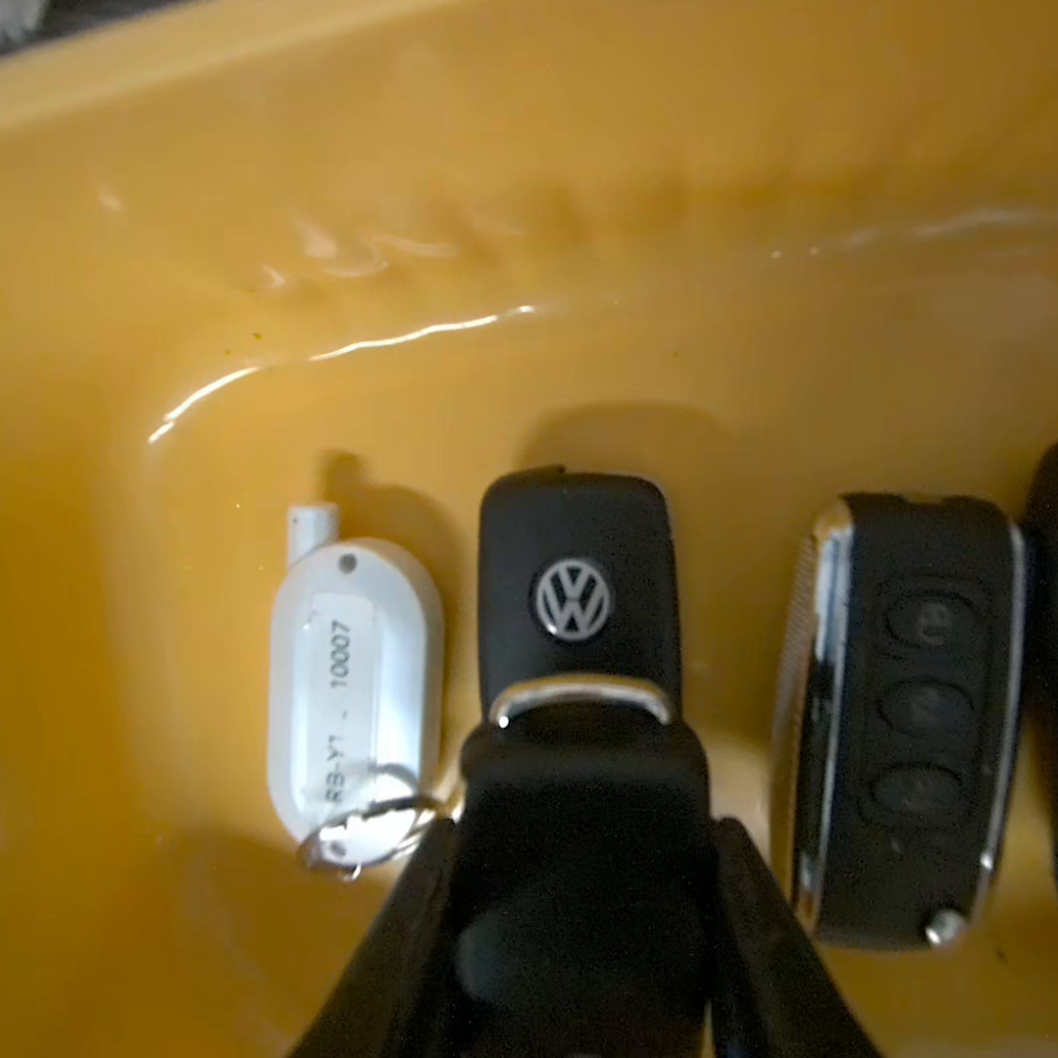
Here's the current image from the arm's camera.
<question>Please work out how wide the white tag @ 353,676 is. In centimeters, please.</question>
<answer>Looks like 2.9 cm.</answer>
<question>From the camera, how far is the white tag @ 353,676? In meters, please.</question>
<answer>Close to 0.110 m.</answer>
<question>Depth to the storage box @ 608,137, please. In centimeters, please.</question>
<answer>Close to 8.0 cm.</answer>
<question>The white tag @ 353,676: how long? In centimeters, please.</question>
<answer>Maybe 5.3 cm.</answer>
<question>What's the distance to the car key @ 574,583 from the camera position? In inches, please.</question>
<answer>Its depth is about 3.8 in.</answer>
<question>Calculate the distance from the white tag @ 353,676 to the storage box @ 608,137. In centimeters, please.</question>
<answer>Best guess: 8.7 cm.</answer>
